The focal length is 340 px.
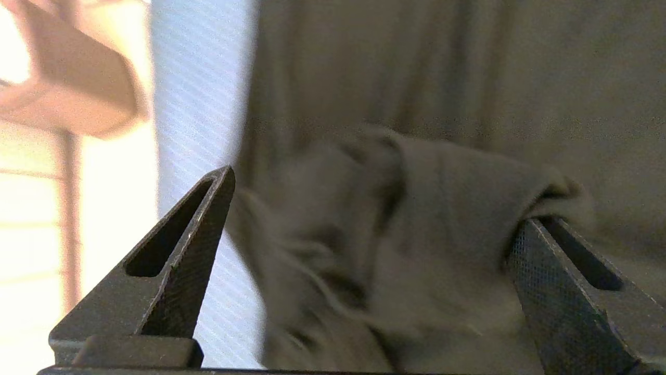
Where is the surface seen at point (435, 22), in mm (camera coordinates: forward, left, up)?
(182, -54, 91)

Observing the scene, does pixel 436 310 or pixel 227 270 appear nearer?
pixel 436 310

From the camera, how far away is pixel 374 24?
0.617 feet

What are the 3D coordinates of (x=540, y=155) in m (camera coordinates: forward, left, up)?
(0.170, -0.103, 0.018)

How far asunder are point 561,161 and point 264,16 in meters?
0.18

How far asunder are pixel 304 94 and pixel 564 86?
0.14m

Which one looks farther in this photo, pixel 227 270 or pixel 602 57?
pixel 227 270

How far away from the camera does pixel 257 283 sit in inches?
8.43

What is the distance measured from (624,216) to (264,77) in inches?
7.97

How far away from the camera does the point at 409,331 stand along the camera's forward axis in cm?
17.0

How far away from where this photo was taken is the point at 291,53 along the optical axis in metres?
0.20

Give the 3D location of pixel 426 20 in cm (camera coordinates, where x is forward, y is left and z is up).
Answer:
(18.2, -4.9, 9.2)

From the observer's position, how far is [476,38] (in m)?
0.17

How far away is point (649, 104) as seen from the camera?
0.523 ft

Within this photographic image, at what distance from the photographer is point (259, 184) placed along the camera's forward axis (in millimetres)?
214

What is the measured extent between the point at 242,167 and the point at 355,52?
0.10 m

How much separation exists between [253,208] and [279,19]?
0.12 metres

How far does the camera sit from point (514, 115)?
0.17 m

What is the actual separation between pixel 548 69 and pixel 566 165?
0.160ft

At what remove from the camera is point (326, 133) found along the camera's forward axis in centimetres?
20.2
